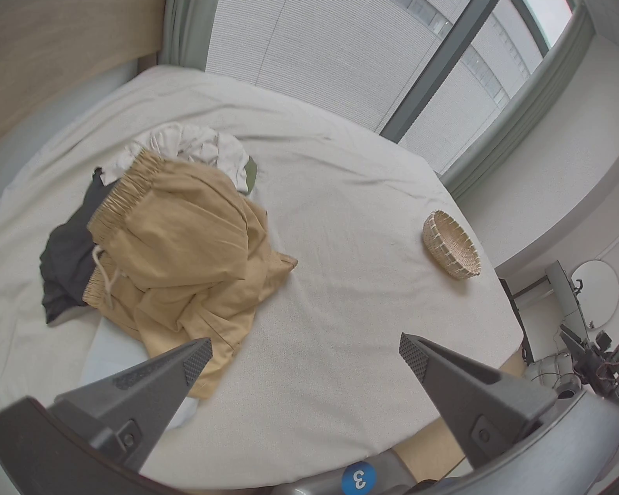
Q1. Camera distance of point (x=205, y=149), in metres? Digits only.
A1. 0.377

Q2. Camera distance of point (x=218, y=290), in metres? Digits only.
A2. 0.240

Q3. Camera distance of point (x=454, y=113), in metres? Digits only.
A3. 1.127

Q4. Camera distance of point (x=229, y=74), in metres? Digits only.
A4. 0.876

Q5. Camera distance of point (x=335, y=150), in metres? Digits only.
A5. 0.749

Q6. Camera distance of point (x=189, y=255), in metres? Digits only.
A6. 0.180

